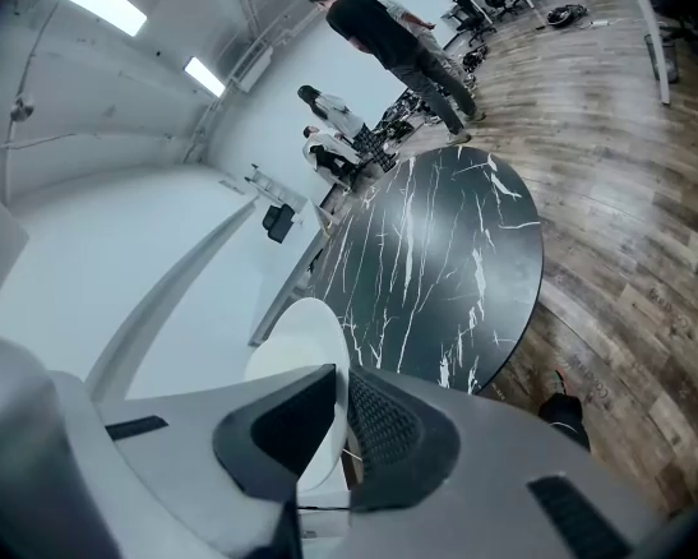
Input: What's the distance to the spot at pixel (379, 291) from the camera position? A rough figure will do.
Output: About 17 inches from the camera.
Input: From where this photo was taken, how far away is the spot at pixel (474, 264)? A rough figure will do.
Output: Around 11 inches.
Input: depth from camera for the spot at pixel (425, 156)
A rough figure will do.
Output: Roughly 20 inches.
Input: Depth estimate for the spot at pixel (497, 310), please. A rough figure will do.
Output: Roughly 9 inches.
Input: Tell me the distance from the viewpoint to the spot at pixel (400, 285). A rough figure will do.
Output: 16 inches from the camera.
Input: What depth would a depth sensor at the camera report for the spot at pixel (197, 143)? A rough figure will do.
Output: Roughly 107 inches.
